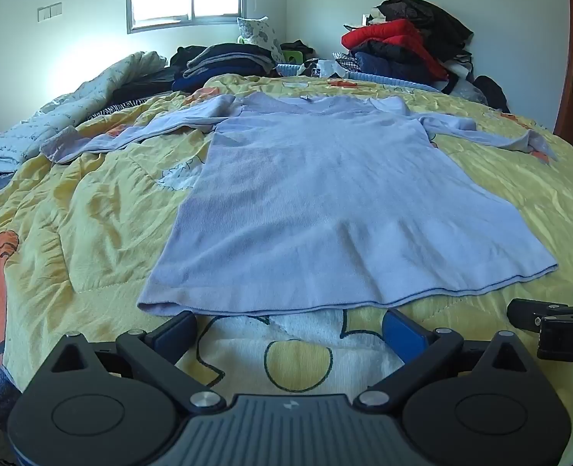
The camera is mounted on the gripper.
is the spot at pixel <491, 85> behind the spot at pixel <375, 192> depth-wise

Yes

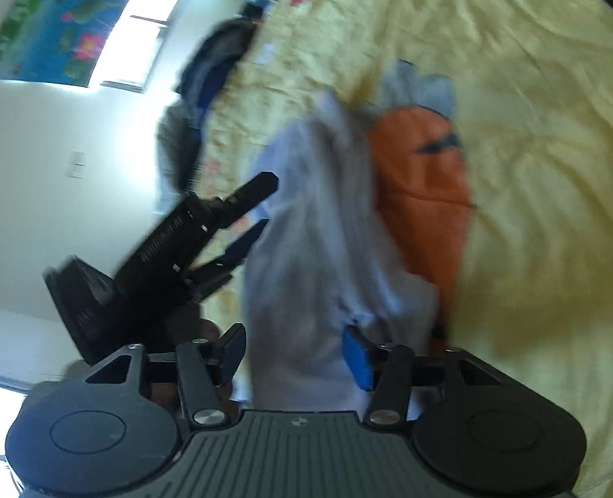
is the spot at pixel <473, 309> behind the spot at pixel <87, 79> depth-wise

No

